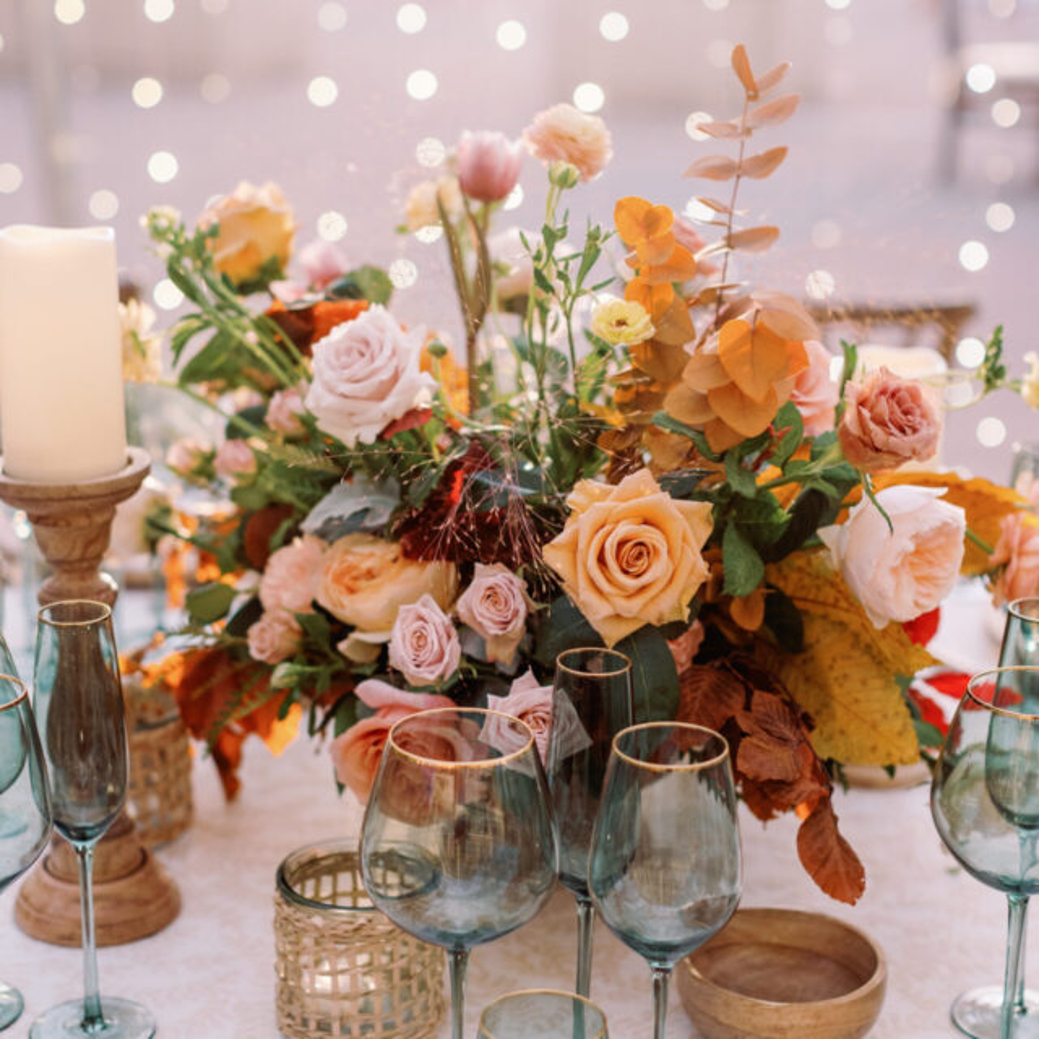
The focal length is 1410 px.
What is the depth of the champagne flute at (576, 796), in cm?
79.9
